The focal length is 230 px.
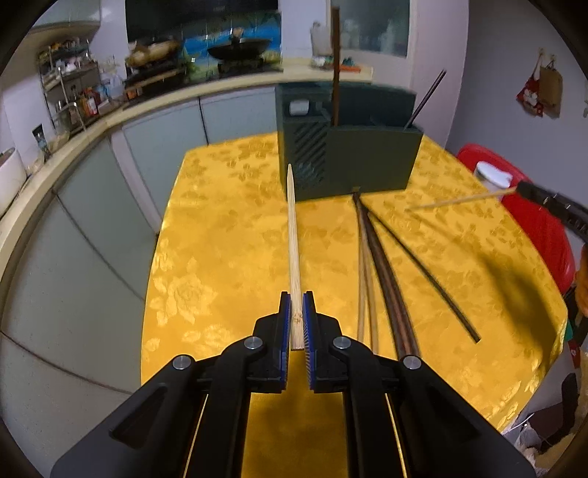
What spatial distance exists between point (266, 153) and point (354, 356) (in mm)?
438

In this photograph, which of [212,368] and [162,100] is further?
[162,100]

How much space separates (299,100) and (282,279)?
20.0 centimetres

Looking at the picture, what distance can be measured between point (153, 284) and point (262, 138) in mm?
403

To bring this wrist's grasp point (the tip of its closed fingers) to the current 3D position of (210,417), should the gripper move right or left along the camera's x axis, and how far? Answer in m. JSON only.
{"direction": "left", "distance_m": 0.022}

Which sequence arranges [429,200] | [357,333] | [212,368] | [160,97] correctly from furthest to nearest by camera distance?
[160,97] → [429,200] → [357,333] → [212,368]

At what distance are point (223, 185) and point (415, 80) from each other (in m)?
0.794

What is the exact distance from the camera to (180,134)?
2.609 feet

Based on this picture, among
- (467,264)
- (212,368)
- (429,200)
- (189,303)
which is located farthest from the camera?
(429,200)

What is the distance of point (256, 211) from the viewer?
0.319m

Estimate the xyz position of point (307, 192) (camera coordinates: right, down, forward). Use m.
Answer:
(0.020, -0.075, 0.319)

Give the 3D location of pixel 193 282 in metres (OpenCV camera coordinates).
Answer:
(-0.115, 0.045, 0.243)

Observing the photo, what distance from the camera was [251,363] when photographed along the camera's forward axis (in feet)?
0.238

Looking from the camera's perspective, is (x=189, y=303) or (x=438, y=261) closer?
(x=189, y=303)

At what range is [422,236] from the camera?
0.282 meters

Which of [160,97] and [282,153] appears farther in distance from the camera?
[160,97]

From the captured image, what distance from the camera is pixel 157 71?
0.637 meters

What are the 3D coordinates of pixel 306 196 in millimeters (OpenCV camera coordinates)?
(19, -69, 324)

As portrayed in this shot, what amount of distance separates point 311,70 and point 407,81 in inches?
17.69

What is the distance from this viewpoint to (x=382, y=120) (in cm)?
28.7

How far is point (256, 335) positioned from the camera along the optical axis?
0.286 ft

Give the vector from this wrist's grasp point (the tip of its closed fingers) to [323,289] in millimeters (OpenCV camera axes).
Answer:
(33, 13, 106)

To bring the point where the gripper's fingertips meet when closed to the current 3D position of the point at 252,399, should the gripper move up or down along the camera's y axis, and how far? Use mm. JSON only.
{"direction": "down", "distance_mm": 101}

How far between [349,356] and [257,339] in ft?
0.115

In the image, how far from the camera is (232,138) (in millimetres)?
893

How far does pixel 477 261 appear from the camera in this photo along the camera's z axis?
0.248 meters

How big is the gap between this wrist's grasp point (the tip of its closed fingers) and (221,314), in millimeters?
120
